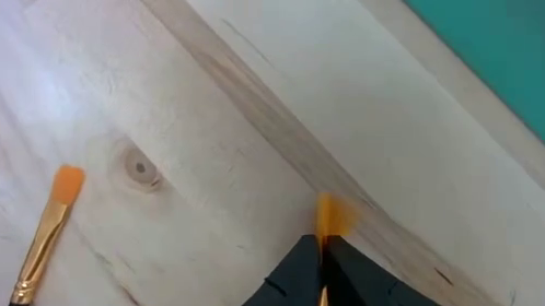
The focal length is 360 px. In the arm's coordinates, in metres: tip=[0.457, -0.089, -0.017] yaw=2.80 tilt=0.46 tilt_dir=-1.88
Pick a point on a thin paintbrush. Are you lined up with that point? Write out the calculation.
Thin paintbrush: at (69, 179)
Going straight down, the gripper lands at: (328, 253)
Error right in the image ≈ -0.074 m
Error up in the image ≈ 0.020 m
Image right, in the arm's axes = (cos(yaw), sin(yaw)) = (cos(2.80), sin(2.80)) = (-0.942, 0.335)
Image up, in the arm's axes = (-sin(yaw), cos(yaw)) = (-0.335, -0.942)
Move = error right × image right + error up × image up = -0.074 × (-0.942, 0.335) + 0.020 × (-0.335, -0.942) = (0.063, -0.044) m
New position = tip + move = (0.457, -0.089) + (0.063, -0.044) = (0.520, -0.133) m
Length of the move = √(0.063² + (-0.044)²) = 0.077 m
Lined up (within 0.02 m)? 0.077 ≥ 0.02, so no
